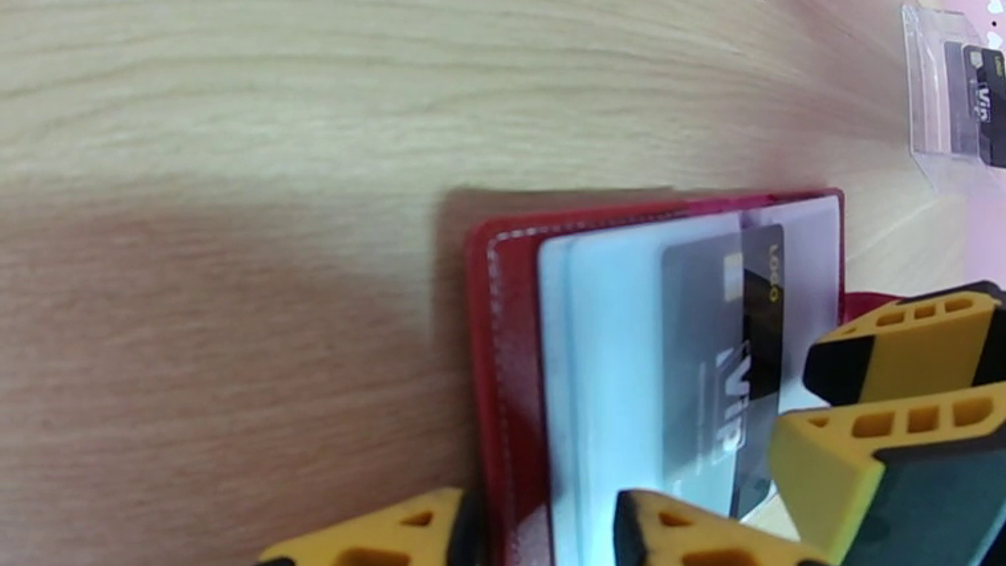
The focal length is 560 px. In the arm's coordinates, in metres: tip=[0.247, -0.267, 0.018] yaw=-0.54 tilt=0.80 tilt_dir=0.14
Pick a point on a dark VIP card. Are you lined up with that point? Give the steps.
Dark VIP card: pixel (985, 64)
Going straight down, the gripper lands at: (536, 504)
Error right in the image ≈ 0.333 m
Error up in the image ≈ 0.162 m
Image right, in the arm's axes = (cos(yaw), sin(yaw)) = (cos(-0.54), sin(-0.54)) = (0.858, -0.514)
Image up, in the arm's axes = (-sin(yaw), cos(yaw)) = (0.514, 0.858)
Move = error right × image right + error up × image up = 0.333 × (0.858, -0.514) + 0.162 × (0.514, 0.858) = (0.369, -0.032) m
New position = tip + move = (0.247, -0.267) + (0.369, -0.032) = (0.616, -0.299) m
Length of the move = √(0.369² + (-0.032)²) = 0.370 m
Lined up (within 0.02 m)? 0.370 ≥ 0.02, so no
